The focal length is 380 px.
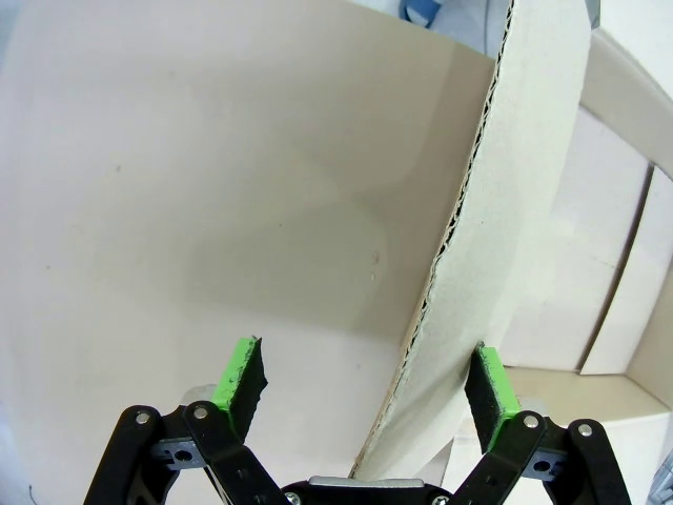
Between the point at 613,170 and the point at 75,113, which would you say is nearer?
the point at 75,113

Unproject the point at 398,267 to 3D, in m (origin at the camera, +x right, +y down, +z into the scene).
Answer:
(0.045, 0.007, 0.280)

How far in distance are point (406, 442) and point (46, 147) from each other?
11.33 inches

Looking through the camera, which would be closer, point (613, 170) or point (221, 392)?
point (221, 392)

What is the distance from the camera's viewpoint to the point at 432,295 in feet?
0.376

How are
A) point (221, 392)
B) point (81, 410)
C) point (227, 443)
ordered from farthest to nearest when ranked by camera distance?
point (81, 410), point (221, 392), point (227, 443)

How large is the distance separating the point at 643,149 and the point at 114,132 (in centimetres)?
45.7

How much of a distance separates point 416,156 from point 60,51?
10.70 inches

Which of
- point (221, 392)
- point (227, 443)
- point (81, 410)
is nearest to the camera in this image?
point (227, 443)

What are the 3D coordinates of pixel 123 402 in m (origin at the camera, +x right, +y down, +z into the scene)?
(-0.180, 0.121, 0.270)

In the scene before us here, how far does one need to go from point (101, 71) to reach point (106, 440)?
30.9 cm

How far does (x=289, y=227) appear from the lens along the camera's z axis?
0.844ft

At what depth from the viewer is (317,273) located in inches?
10.63

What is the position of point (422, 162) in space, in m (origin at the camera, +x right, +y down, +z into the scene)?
(0.060, -0.068, 0.261)

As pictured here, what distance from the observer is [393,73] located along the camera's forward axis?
0.240 m

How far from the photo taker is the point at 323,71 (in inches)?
9.10

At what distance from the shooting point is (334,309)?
280mm

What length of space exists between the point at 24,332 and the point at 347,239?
0.921ft

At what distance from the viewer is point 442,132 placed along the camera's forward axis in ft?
0.844

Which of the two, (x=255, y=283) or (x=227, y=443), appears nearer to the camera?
(x=227, y=443)

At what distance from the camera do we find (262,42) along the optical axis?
0.716 ft

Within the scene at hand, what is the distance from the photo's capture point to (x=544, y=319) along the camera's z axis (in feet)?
1.046

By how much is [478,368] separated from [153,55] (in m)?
0.259
